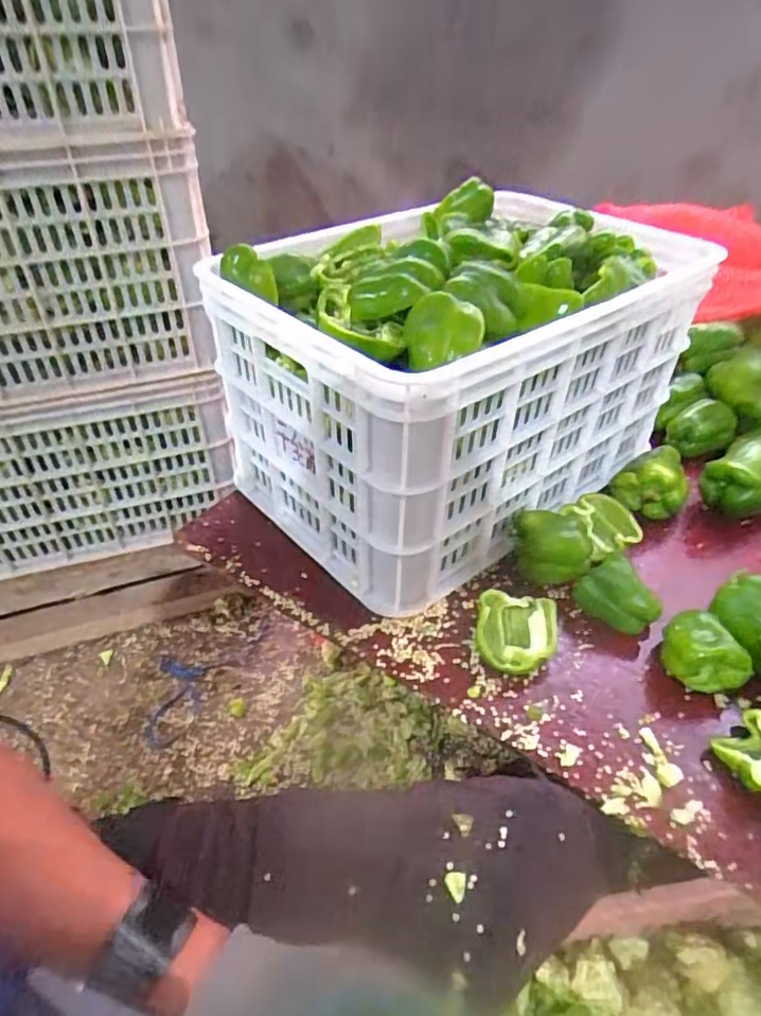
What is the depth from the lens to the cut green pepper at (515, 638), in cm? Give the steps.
Edge pixels: (514, 596), (514, 677)
Actual span across the line of sight ≈ 8.0 cm
Span in pixels = 677 - 596 = 81 px
Focal length ≈ 610 px
Depth = focal length · actual span / span in pixels = 610 · 8.0 / 81 = 60.2 cm
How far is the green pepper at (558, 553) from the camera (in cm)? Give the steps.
Edge pixels: (513, 549), (592, 549)
Actual span across the line of sight ≈ 8.8 cm
Span in pixels = 592 - 513 = 79 px
Depth = focal length · actual span / span in pixels = 610 · 8.8 / 79 = 67.9 cm
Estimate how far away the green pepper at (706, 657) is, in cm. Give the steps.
Edge pixels: (672, 617), (739, 689)
Actual span across the line of sight ≈ 9.4 cm
Span in pixels = √((739 - 672)² + (689 - 617)²) = 98 px
Depth = focal length · actual span / span in pixels = 610 · 9.4 / 98 = 58.5 cm
